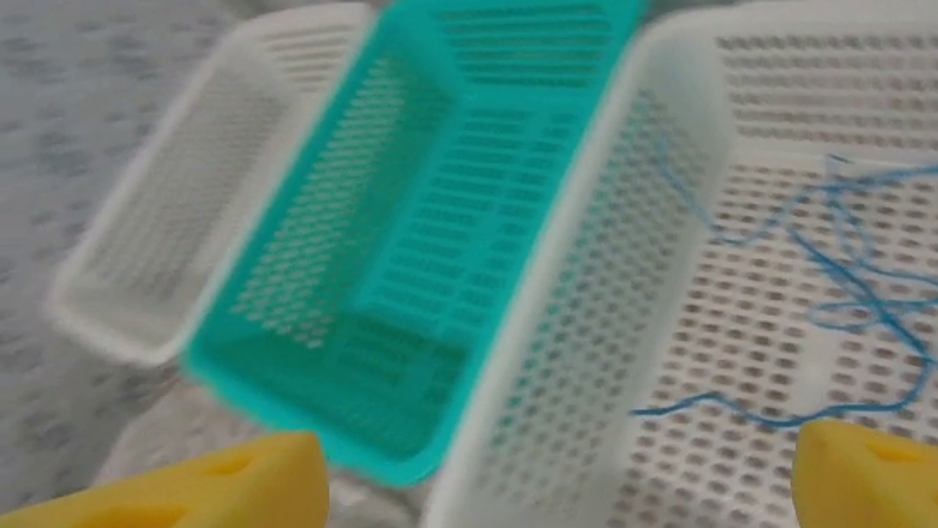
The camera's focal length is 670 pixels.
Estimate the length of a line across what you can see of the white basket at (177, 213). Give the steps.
Real span ~ 36.1 cm
Edges: (95, 350), (298, 8)
Span in the image = sqrt((298 - 95)**2 + (350 - 8)**2) = 398 px
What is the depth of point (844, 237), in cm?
39.4
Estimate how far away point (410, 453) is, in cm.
36.2
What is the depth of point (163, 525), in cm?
7.1
